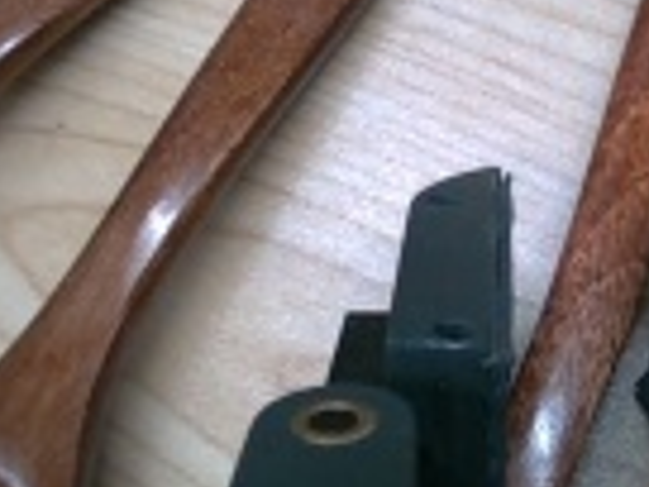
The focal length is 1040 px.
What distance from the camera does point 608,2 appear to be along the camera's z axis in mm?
124

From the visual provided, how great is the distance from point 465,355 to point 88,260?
56 millimetres

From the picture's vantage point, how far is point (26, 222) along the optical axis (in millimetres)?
131

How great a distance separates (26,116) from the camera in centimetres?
13.5

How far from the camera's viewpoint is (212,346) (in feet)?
0.396

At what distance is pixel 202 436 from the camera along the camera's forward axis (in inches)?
4.64

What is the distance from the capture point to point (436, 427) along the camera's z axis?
0.235 feet

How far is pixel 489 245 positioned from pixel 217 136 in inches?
1.78

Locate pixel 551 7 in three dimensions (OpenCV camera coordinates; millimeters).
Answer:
(28, -29, 125)

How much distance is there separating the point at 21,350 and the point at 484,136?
0.182ft

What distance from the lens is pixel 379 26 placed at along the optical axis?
130 millimetres

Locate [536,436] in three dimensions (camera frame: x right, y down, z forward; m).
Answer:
(0.022, 0.020, 0.104)

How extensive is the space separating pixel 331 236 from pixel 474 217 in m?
0.037

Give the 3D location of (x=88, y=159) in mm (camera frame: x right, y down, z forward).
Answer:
(-28, -10, 132)

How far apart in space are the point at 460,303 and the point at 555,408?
3.3 centimetres

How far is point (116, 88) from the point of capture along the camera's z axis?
13.4 cm

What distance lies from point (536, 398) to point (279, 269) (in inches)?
1.35

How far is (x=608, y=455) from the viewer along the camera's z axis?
0.107m
